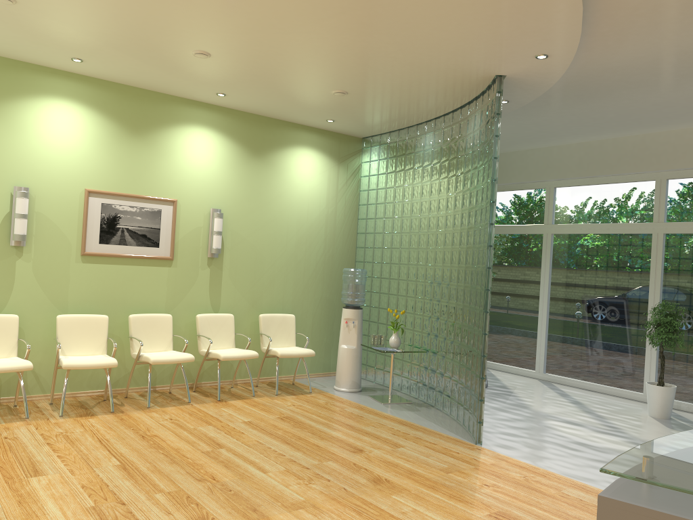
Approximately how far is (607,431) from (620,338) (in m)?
2.30

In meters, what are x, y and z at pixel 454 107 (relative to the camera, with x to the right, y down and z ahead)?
(1.19, -1.68, 6.60)

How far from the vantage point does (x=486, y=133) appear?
228 inches

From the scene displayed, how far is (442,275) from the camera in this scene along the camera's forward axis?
6759 millimetres

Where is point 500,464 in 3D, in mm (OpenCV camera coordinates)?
(1261, 1672, 4917)

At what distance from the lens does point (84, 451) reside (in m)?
4.62

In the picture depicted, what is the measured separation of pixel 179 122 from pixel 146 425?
3.40 meters

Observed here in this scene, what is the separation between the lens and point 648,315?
7.19 meters

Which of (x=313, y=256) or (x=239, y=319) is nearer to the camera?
(x=239, y=319)

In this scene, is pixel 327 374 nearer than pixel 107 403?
No

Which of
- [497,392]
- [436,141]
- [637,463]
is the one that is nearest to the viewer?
[637,463]

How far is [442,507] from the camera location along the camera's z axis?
395 cm

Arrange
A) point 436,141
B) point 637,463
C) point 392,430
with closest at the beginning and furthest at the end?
point 637,463 < point 392,430 < point 436,141

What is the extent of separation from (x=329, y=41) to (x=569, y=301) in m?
5.68

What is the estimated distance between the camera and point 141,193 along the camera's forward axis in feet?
21.8

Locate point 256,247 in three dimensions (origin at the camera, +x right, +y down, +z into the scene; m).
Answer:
(-1.13, -0.16, 7.53)

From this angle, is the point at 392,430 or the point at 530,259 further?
the point at 530,259

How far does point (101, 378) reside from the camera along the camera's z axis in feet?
21.1

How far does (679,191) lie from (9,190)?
25.3 ft

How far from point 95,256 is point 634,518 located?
606 centimetres

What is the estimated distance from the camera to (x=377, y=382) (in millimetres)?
7936

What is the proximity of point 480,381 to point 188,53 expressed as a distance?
394cm

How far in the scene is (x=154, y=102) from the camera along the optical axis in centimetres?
669
